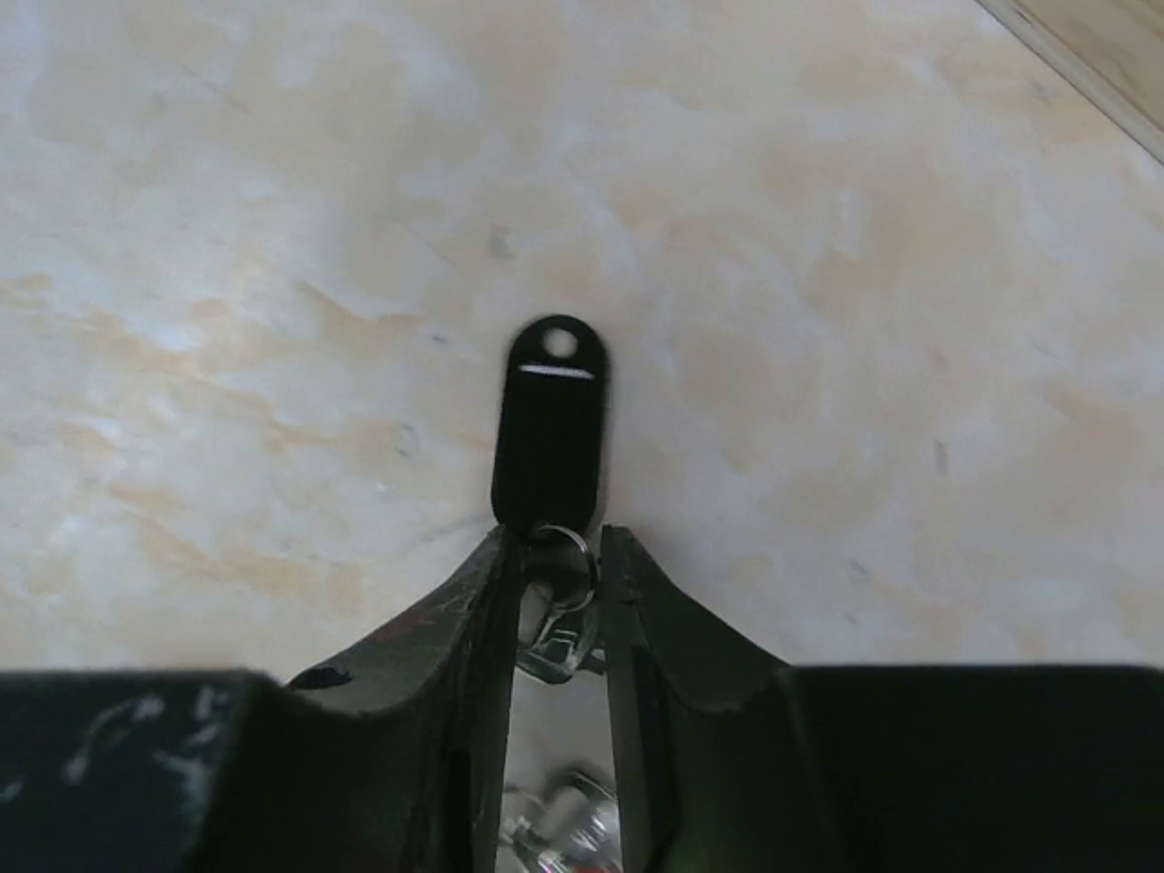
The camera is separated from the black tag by 15 centimeters.
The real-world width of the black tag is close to 2 centimeters.
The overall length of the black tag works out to 4 centimeters.
